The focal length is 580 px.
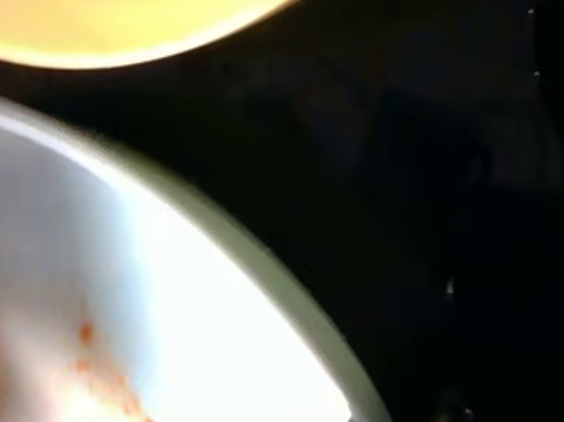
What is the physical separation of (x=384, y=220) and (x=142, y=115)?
0.162 ft

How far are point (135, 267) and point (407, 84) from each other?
6.3cm

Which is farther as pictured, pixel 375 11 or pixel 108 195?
pixel 108 195

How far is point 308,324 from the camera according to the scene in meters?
0.097

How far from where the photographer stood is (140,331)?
119mm

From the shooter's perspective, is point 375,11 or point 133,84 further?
point 133,84

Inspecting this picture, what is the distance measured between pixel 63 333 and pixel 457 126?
0.305 feet

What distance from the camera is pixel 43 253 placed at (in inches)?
4.99

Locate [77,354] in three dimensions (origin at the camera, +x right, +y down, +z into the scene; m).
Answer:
(-0.041, 0.030, 0.129)

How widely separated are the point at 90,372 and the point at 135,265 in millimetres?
29

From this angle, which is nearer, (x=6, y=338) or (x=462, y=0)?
(x=462, y=0)

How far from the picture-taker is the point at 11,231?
13.0 centimetres

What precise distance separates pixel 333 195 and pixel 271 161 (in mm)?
12

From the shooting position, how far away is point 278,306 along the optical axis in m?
0.099

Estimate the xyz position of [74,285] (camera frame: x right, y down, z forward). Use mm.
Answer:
(-40, 15, 125)

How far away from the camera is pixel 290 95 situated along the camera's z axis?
0.093 m

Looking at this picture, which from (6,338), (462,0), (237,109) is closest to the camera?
(462,0)

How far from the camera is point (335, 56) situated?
0.088 meters

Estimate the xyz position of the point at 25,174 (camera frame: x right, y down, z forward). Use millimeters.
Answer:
(-49, -7, 124)

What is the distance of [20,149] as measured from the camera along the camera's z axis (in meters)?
0.123

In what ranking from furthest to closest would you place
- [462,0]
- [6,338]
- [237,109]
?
[6,338], [237,109], [462,0]

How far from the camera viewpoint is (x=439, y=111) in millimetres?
81

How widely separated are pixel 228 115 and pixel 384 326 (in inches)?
1.72
